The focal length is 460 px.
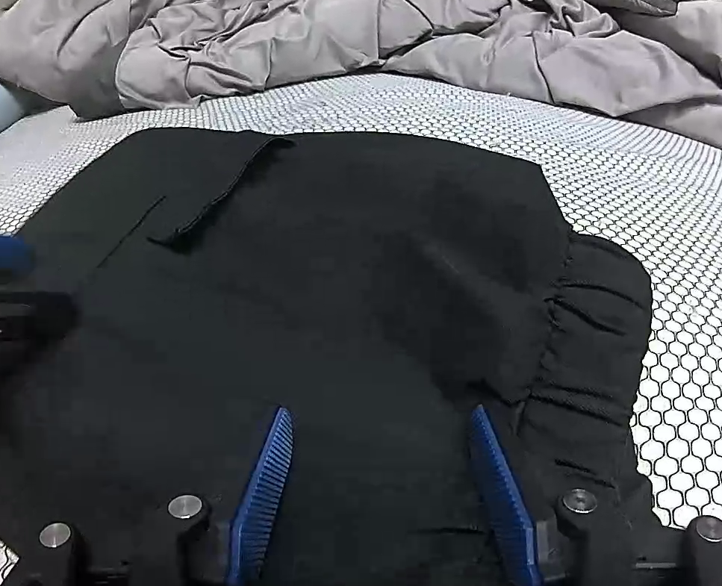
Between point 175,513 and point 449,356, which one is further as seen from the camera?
point 449,356

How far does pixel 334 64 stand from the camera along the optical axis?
61.9cm

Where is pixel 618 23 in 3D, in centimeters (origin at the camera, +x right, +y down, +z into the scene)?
(37.5, -40.1, 51.7)

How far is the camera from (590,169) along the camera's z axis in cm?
34.1

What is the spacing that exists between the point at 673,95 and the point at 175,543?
62.7 cm

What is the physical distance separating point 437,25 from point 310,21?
190mm

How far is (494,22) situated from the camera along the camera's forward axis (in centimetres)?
58.1

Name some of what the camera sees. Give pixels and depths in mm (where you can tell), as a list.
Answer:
- gathered waistband (598, 343)
- crumpled grey duvet (329, 15): 608 mm

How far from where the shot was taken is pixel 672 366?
16.8 centimetres

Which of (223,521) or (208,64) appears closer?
(223,521)

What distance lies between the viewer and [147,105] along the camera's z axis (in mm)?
586

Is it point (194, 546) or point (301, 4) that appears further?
point (301, 4)

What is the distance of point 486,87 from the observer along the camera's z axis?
0.556m

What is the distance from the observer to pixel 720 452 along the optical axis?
0.130 m

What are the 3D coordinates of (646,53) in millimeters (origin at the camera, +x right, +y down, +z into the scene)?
(371, -318, 460)

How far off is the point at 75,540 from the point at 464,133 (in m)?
0.427

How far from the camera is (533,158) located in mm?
361

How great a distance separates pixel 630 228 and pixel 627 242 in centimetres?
2.2
